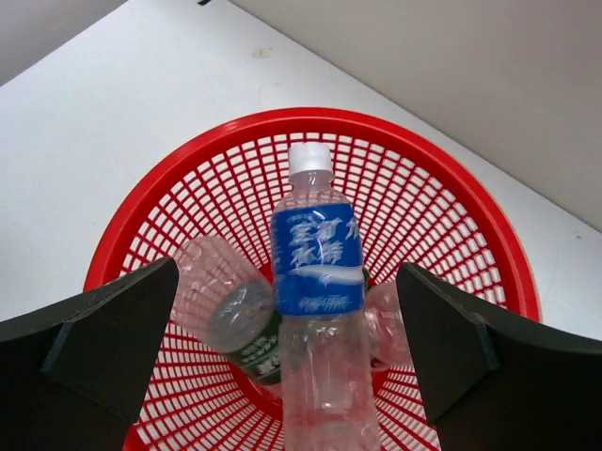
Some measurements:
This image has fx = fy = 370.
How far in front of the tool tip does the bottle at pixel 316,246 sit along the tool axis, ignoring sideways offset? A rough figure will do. 3 cm
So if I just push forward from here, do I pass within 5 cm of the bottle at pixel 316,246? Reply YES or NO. YES
